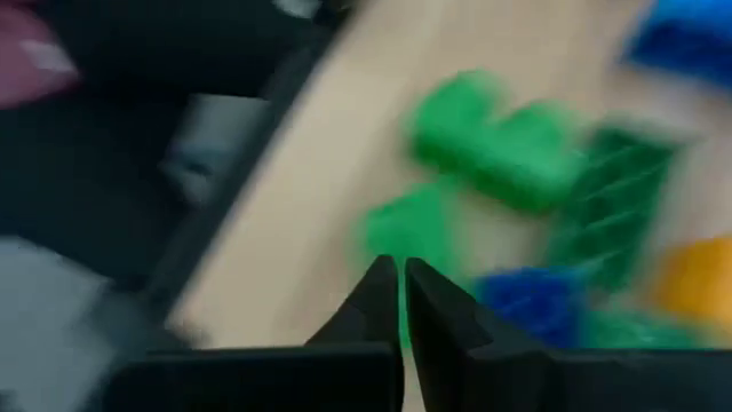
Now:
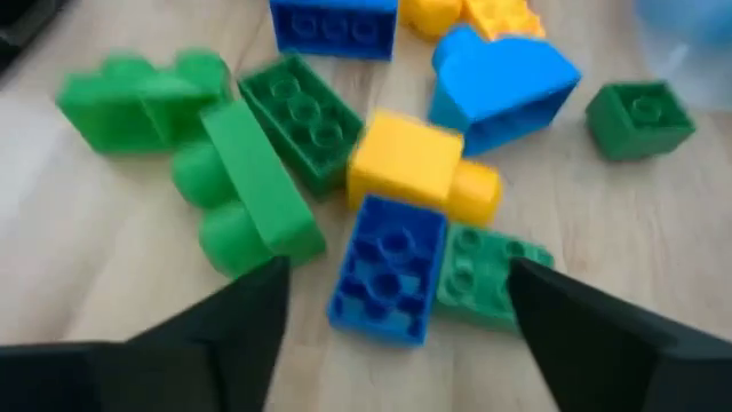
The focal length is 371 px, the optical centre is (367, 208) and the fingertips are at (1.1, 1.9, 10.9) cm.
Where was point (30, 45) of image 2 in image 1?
[353, 8]
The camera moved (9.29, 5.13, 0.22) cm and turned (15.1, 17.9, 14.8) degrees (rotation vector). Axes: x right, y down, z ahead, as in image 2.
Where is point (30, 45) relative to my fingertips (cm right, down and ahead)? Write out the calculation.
Same point in image 1: (353, 8)
Lens distortion: small
With the camera's turn undone = (353, 8) rotated by (-15.1, -17.9, -14.8) degrees = (201, 134)
Disparity in x = 201 - 30 = 171 px
Pixels from centre = 201 - 367 = -166 px
Depth = (focal length × move right - pixels from centre × move ahead) / disparity = (371 × 9.29 - (-166) × 0.22) / 171 = (3446.59 - (-36.52)) / 171 = 3483.11 / 171 = 20.4 cm
Right of the camera ≈ -18.8 cm
Down from the camera ≈ -9.1 cm
Offset = (right, down, depth) - fingertips = (-18.8, -9.1, 20.4) - (1.1, 1.9, 10.9) = (-19.9, -11.0, 9.5) cm
Between the fingers? no
